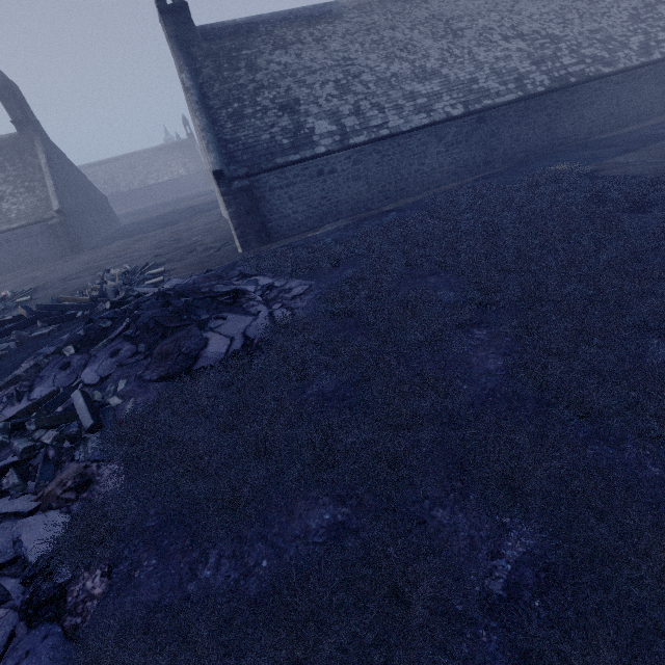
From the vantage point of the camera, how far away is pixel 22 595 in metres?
3.46

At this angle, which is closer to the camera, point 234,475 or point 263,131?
point 234,475

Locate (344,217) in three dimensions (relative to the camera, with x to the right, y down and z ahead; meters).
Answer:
(0.56, -5.39, 15.61)

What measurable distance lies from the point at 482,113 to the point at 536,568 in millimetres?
18731

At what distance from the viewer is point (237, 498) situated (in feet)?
12.3

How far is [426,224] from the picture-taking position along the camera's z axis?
10789mm

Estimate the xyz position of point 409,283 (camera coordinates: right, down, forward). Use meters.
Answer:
(1.88, -1.20, 8.08)

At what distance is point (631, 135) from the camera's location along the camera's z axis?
16734mm

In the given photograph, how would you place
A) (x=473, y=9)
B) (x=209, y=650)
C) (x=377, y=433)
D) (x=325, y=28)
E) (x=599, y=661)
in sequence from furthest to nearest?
1. (x=473, y=9)
2. (x=325, y=28)
3. (x=377, y=433)
4. (x=209, y=650)
5. (x=599, y=661)

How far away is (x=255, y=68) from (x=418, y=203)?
9.74 m

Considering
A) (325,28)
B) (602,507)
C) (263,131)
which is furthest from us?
(325,28)

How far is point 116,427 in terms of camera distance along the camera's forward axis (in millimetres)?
5336

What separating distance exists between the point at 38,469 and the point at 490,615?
6118 mm

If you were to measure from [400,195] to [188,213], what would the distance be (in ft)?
80.0

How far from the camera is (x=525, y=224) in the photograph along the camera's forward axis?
330 inches

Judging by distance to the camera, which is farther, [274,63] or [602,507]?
[274,63]

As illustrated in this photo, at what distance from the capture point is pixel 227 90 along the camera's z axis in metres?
14.7

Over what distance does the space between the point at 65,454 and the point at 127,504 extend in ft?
6.41

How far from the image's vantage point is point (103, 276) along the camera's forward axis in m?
13.8

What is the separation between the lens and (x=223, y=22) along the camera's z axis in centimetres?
1612

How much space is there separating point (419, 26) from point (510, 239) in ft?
53.8

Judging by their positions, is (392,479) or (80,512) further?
(80,512)

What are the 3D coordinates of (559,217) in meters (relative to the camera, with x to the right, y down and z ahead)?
(5.86, -2.96, 8.58)
